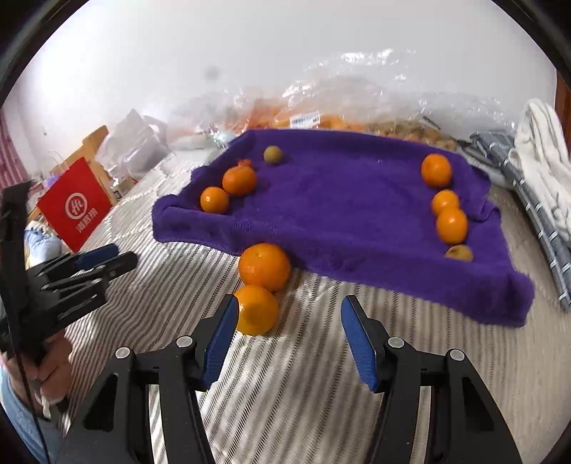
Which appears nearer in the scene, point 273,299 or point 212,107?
point 273,299

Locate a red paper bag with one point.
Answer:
[77, 203]

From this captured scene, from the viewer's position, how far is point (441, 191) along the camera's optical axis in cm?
18.0

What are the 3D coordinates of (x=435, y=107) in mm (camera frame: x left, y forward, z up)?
(-222, 231, 206)

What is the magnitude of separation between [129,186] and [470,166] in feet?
2.222

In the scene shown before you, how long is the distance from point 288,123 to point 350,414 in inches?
16.24

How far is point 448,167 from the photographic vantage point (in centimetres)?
19.6

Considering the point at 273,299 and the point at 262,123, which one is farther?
the point at 262,123

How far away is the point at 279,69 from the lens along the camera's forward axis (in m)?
0.353

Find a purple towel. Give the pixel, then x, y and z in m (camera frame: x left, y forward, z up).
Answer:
(338,213), at (-0.048, 0.212, 0.029)

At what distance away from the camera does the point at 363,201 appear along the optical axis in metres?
0.220

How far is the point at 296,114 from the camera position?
1.154 feet

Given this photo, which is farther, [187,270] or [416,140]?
[416,140]

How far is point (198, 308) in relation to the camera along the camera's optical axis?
0.167 m

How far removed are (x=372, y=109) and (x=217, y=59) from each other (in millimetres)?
375

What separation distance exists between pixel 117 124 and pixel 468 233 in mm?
712

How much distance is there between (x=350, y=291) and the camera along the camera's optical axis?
0.161 meters

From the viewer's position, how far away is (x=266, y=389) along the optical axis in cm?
11.9

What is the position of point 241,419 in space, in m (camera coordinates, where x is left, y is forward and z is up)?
(0.031, 0.105, -0.113)
